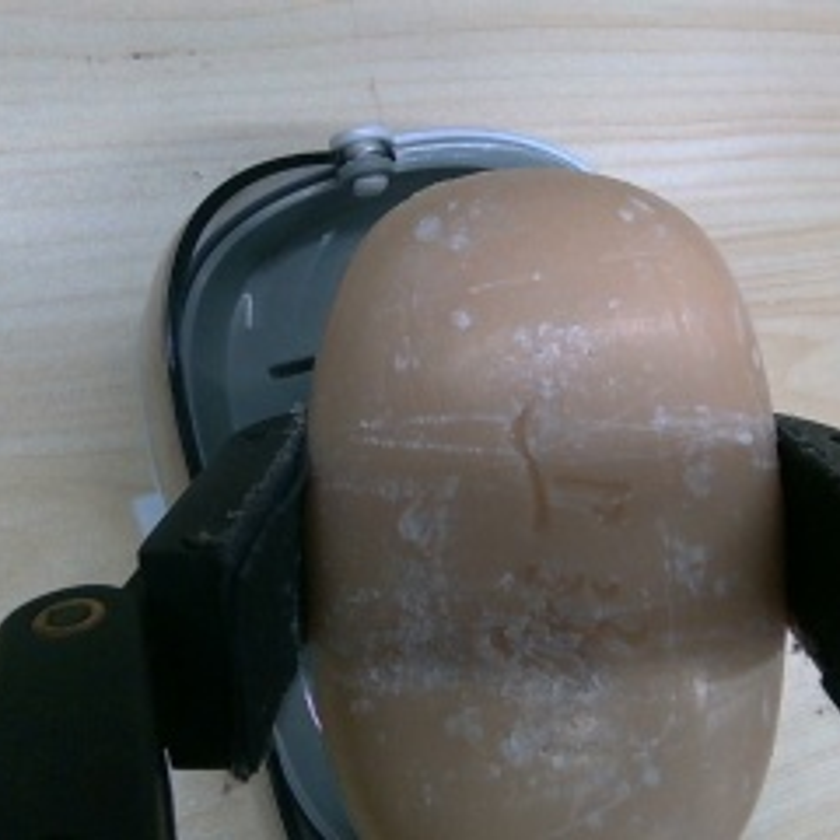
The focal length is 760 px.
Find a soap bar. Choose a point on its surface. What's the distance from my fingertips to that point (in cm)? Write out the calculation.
Where the fingertips would meet: pixel (537, 470), depth ≈ 11.4 cm
Soap bar: pixel (547, 624), depth ≈ 8.1 cm
Ahead = object depth - fingertip depth = 8.1 - 11.4 = -3.3 cm
Right of the fingertips ≈ -0.2 cm
Down from the fingertips ≈ 1.4 cm
Straight-line distance = √(ahead² + right² + down²) = √((-3.3)² + (-0.2)² + 1.4²) = 3.6 cm
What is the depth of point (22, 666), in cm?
6.1
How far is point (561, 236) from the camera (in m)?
0.088
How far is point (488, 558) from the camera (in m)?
0.081
